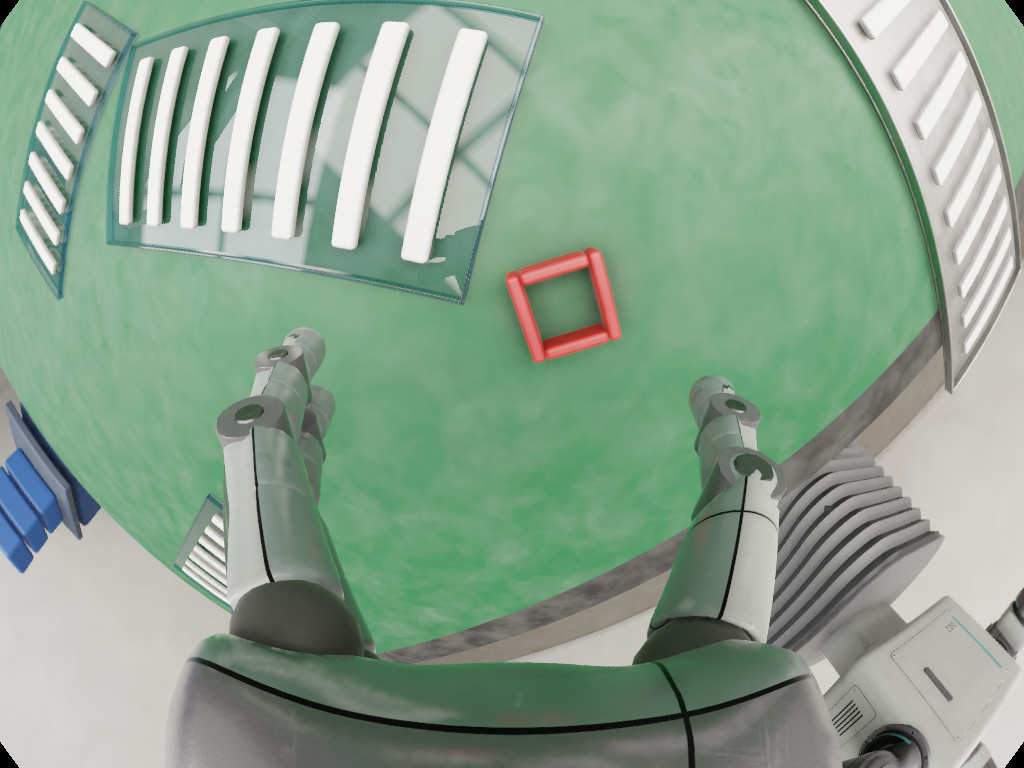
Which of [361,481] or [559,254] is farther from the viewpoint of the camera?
[361,481]

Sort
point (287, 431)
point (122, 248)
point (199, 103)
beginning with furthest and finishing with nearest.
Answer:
1. point (122, 248)
2. point (199, 103)
3. point (287, 431)

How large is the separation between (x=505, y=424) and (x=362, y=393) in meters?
0.11

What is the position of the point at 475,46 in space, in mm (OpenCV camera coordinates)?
(-19, -179, 142)

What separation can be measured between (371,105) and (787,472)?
0.45 m

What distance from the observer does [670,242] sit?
0.676ft

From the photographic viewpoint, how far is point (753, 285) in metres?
0.22

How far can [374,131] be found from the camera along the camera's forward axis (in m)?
0.17

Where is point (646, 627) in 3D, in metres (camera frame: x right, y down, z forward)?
(0.759, 1.375, 1.725)

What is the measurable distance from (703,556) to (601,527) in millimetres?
291

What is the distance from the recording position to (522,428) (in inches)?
10.65

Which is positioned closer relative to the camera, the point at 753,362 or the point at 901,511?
the point at 753,362

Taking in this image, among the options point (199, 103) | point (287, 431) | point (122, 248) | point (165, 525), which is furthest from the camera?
point (165, 525)

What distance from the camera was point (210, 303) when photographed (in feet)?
0.72

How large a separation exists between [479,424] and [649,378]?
12.5 centimetres

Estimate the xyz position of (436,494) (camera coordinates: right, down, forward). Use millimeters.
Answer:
(-64, 93, 303)

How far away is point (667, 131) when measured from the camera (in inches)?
6.80

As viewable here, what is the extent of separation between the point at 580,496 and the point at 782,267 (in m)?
0.24

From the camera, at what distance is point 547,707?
0.080ft

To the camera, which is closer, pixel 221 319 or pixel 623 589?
pixel 221 319

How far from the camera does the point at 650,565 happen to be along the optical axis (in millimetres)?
362

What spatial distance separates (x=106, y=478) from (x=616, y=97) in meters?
0.79

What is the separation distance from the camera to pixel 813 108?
15.0cm
